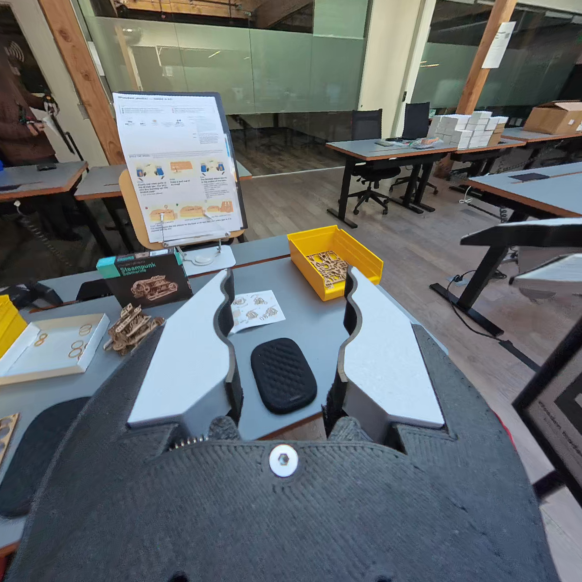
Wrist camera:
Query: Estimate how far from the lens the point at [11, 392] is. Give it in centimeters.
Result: 54.0
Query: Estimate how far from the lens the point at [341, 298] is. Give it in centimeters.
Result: 77.8
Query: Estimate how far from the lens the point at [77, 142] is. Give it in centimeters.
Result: 359.6
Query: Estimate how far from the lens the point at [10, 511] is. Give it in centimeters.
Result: 37.9
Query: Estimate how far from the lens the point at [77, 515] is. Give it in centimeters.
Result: 4.6
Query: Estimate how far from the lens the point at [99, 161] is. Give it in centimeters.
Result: 377.6
